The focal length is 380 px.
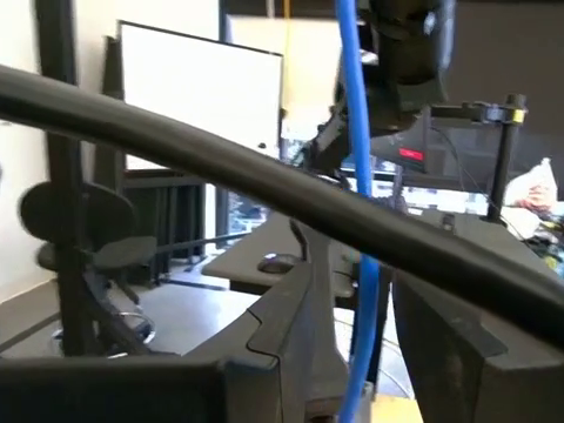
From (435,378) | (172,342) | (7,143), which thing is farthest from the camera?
(7,143)

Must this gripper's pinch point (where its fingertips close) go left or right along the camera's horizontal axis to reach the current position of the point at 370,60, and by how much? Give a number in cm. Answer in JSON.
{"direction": "right", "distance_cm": 5.1}

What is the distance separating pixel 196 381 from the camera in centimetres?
3.5

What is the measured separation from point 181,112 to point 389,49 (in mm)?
2569

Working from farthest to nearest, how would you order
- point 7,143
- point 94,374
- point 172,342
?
point 7,143 > point 172,342 > point 94,374

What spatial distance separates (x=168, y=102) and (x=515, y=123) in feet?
7.06

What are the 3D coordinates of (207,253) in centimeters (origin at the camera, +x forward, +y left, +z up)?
(328.1, 61.8, -35.3)

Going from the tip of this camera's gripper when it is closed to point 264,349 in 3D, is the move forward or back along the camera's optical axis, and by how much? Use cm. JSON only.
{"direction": "back", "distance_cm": 4.8}

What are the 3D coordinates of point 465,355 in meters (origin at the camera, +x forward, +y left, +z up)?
(0.060, -0.031, -0.024)

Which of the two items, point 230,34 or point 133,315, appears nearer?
point 133,315

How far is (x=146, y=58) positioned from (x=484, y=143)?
2416 mm

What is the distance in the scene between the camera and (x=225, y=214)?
330.5 cm

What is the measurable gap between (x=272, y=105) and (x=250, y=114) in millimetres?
205

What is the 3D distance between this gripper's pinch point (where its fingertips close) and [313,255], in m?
0.42

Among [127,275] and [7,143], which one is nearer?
[7,143]

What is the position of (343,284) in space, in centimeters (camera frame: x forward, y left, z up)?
(83.7, -14.0, -16.4)

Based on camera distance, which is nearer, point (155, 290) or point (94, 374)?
point (94, 374)

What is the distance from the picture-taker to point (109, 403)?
0.04 m

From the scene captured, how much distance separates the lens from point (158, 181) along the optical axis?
2.65 metres

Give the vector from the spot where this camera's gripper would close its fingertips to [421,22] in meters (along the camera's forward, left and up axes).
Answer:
(0.138, -0.072, 0.146)

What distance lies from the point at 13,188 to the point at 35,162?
21.4 centimetres

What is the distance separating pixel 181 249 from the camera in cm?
295.4

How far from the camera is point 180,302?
2582 mm

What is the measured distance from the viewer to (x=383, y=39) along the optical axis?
266mm

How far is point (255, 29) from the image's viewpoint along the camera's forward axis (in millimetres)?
3101

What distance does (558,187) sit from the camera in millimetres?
2693

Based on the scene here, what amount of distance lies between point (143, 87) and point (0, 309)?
5.273ft
